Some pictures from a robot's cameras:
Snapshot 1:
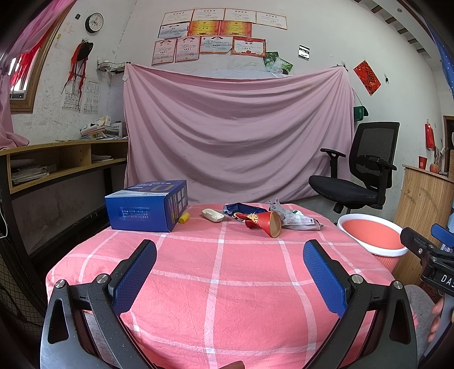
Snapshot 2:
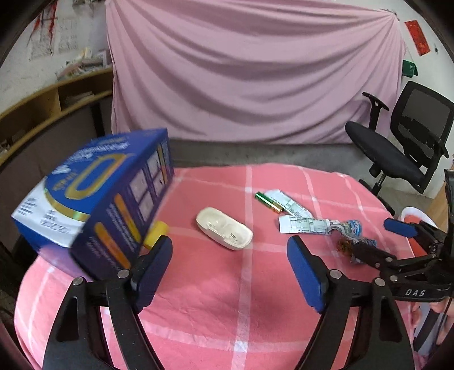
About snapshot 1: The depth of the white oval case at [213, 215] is 39.3 cm.
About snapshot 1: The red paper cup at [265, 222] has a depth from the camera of 30.5 cm.
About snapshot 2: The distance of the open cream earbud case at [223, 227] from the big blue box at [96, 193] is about 10.9 cm.
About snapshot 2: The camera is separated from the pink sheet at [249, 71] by 71.9 cm.
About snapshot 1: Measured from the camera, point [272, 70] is 107.6 cm away.
